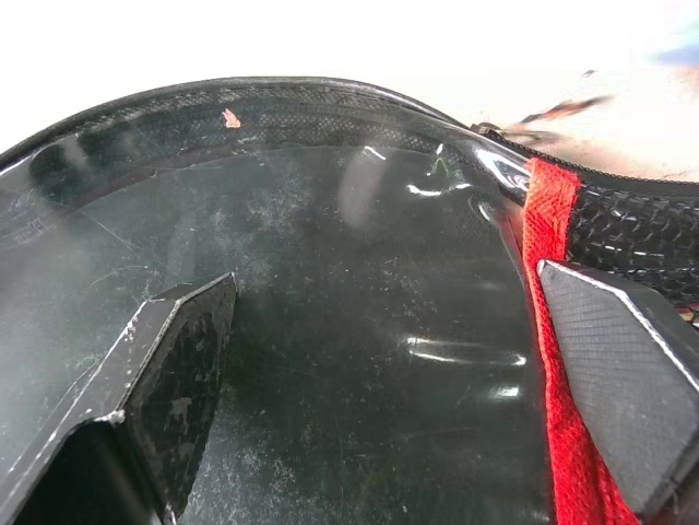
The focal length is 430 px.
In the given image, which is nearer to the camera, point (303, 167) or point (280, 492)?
point (280, 492)

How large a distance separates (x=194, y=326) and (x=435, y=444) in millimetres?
54

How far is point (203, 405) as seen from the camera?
3.08 inches

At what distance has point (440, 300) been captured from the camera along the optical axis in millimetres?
104

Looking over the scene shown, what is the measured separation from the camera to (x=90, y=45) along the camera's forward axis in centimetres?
14.1

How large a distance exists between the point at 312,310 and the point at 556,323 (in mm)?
54

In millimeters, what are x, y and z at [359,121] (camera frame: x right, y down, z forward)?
(3, -39, 118)

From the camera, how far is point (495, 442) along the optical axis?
0.292ft

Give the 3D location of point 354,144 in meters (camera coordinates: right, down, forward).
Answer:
(0.001, -0.034, 0.121)

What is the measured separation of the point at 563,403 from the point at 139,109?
129mm

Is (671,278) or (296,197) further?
(296,197)

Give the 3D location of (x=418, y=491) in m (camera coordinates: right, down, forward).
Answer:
(0.014, 0.045, 0.087)

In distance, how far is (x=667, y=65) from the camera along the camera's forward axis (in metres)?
0.136

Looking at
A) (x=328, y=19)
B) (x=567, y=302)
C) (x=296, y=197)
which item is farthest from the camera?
(x=328, y=19)

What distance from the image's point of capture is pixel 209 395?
8.1 cm

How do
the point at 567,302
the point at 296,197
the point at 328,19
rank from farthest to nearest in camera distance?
the point at 328,19
the point at 296,197
the point at 567,302

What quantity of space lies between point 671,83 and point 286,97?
118 millimetres

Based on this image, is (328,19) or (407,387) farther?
(328,19)

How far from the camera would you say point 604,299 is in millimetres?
74

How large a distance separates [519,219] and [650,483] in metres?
0.057

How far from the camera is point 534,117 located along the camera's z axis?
12.7 centimetres

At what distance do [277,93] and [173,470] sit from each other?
94mm

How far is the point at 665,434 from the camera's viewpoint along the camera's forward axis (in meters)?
0.060
